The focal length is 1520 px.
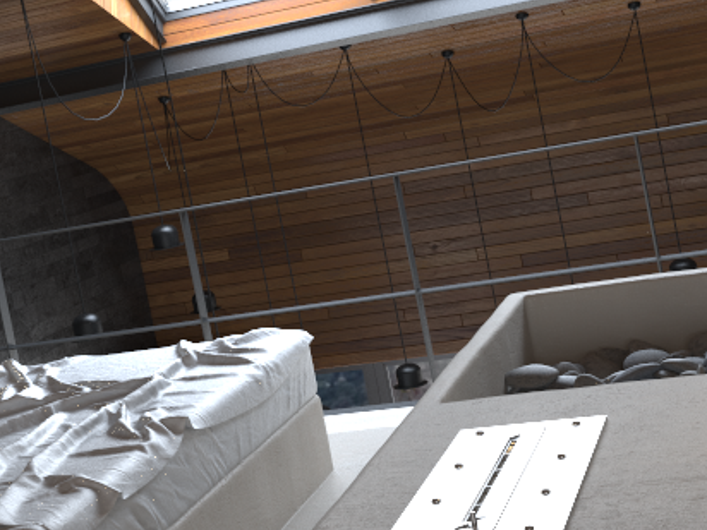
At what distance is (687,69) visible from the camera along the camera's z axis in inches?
387

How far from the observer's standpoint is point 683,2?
8759mm

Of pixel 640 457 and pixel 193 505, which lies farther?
pixel 193 505

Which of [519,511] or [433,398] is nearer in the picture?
[519,511]

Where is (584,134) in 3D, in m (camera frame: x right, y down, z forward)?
(1.54, -0.88, 10.37)

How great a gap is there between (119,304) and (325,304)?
497 centimetres

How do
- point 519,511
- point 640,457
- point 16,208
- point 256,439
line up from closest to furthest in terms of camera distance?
point 519,511
point 640,457
point 256,439
point 16,208

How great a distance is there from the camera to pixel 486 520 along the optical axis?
8.54ft

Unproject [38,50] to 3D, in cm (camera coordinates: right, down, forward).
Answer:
(-181, -123, 859)

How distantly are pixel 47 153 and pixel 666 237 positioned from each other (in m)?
4.19

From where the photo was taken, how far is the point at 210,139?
34.3 feet

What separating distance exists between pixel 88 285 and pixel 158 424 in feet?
23.4

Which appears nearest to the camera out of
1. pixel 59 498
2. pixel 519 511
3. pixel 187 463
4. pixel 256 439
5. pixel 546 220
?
pixel 519 511

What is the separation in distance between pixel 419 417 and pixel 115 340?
763cm

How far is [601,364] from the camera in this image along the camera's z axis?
14.7 ft

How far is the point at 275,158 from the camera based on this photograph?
10.8 metres

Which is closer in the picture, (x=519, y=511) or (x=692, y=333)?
(x=519, y=511)

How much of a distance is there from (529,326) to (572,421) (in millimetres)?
1577

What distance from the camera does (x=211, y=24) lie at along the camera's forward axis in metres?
8.69

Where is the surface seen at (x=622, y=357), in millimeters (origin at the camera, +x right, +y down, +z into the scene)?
(772, 264, 4548)

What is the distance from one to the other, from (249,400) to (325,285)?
23.3 ft

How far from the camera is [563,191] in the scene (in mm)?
10510

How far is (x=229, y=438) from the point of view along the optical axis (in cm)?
383
